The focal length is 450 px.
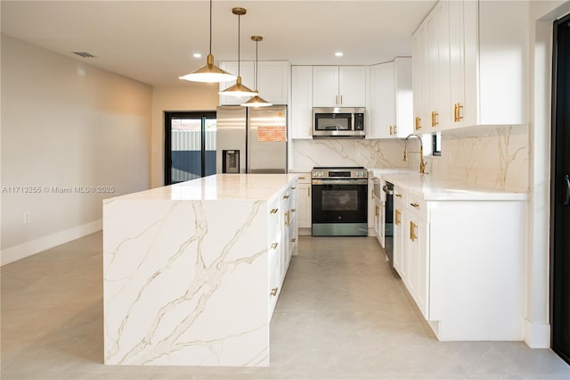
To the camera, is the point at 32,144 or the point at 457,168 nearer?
the point at 457,168

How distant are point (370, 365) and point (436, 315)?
59 cm

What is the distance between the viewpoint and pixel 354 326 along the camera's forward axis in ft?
9.50

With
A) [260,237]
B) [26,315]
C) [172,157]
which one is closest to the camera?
[260,237]

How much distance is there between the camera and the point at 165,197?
8.07 ft

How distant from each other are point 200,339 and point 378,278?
2085 mm

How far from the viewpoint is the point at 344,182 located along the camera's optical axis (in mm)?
5957

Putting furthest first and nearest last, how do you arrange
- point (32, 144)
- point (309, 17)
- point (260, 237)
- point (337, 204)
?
point (337, 204) → point (32, 144) → point (309, 17) → point (260, 237)

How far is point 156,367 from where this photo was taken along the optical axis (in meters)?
2.35

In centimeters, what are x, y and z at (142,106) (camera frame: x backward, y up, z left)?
(-771, 143, 243)

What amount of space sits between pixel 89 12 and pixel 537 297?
13.2 ft

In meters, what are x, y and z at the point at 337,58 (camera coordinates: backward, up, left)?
(-5.71, 1.67, -0.66)

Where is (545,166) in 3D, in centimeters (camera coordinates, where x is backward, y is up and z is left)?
(-254, 13, -147)

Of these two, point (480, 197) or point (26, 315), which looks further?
point (26, 315)

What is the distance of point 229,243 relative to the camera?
7.64 ft

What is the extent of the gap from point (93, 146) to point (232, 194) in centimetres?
433

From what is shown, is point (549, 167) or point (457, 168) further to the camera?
point (457, 168)

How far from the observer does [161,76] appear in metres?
6.95

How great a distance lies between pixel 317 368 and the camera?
7.60 ft

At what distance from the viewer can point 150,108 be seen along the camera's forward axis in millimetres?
8008

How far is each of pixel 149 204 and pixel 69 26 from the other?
2.88m

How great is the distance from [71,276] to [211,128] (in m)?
4.59

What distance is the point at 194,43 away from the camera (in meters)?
4.92
